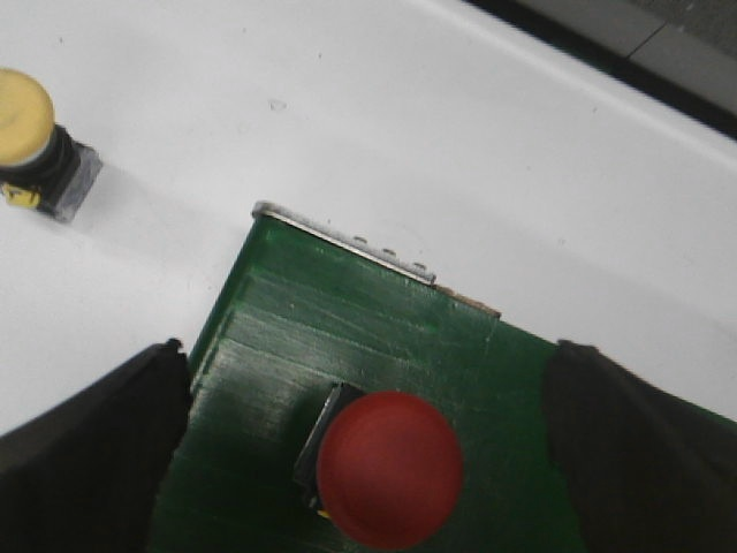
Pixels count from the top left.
Input: The green belt at pixel <346, 333> is less than 0.1m from camera, true?
Output: No.
Input: Depth check: is the red button at pixel <390, 466> in front of pixel <248, 47> from the camera's point of view?
Output: Yes.
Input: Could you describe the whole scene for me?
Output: Two blurry dark gripper fingers reach in from the lower corners, over a scuffed green surface with a metal strip along part of its edge. A round red-capped part sits on the green between them, while a similar yellow-capped one lies on the white surface at the left. A dark strip crosses the top right corner.
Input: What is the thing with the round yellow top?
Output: It looks like a push button with a domed yellow cap on a dark, boxy base.
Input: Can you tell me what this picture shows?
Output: A close-up view from above of a red-capped part on a green surface between two dark gripper fingers, with a yellow-capped part on the white surface nearby.
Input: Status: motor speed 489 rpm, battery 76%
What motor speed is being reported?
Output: 489 rpm
